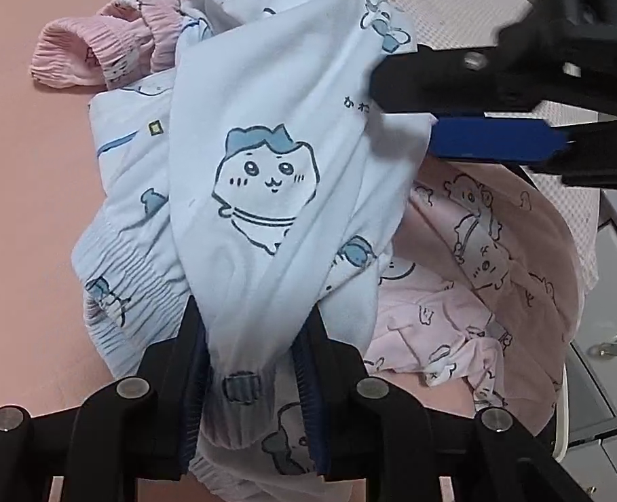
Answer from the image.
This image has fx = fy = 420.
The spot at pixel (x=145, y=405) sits 78 mm from the camera.
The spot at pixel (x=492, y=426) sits 77 mm from the camera.
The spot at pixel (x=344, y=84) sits 140 mm from the camera.
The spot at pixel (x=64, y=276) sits 159 mm from the camera.
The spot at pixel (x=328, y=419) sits 84 mm from the camera.
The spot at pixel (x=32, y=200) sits 165 mm from the camera.
